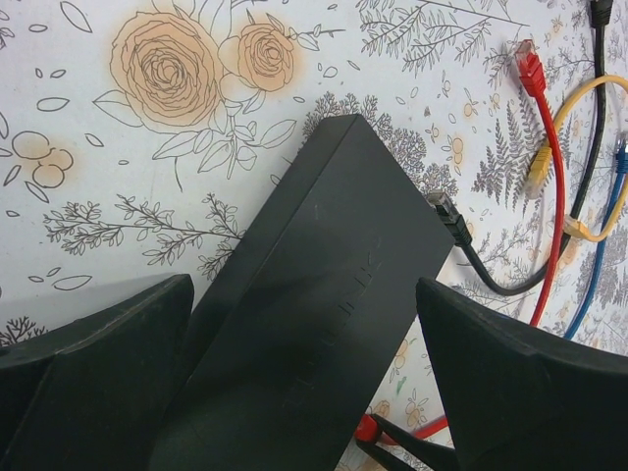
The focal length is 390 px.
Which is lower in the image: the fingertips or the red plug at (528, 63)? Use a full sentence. The fingertips are lower in the image.
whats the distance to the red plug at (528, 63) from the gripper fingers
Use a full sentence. From the end effector fingertips to the red plug at (528, 63) it is 23.6 cm.
